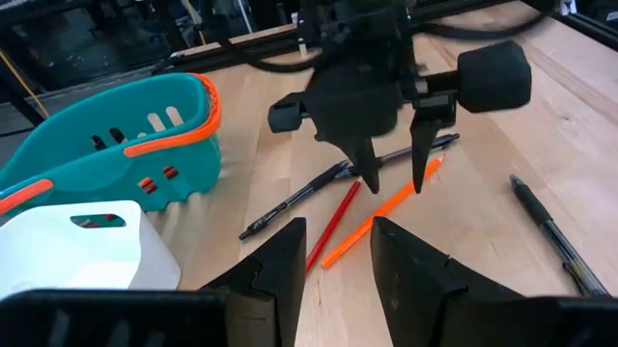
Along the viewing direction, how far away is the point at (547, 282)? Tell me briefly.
In this image, the depth of the point at (547, 282) is roughly 0.219m.
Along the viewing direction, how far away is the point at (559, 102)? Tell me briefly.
In this image, the depth of the point at (559, 102) is roughly 0.350m.
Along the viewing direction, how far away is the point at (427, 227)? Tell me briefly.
In this image, the depth of the point at (427, 227) is roughly 0.272m.
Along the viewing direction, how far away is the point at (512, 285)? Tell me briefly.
In this image, the depth of the point at (512, 285) is roughly 0.223m.
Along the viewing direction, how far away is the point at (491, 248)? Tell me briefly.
In this image, the depth of the point at (491, 248) is roughly 0.246m.
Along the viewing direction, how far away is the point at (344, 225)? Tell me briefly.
In this image, the depth of the point at (344, 225) is roughly 0.293m.
